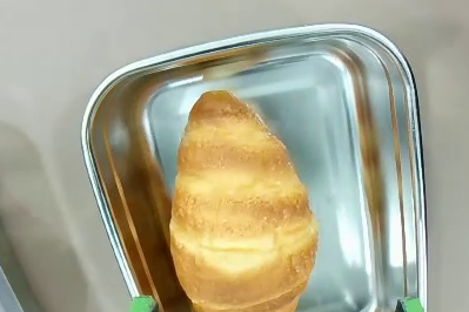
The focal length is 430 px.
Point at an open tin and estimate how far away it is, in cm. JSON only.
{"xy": [342, 156], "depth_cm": 21.4}
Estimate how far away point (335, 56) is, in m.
0.192
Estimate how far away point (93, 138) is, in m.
0.150
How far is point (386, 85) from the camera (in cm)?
16.6
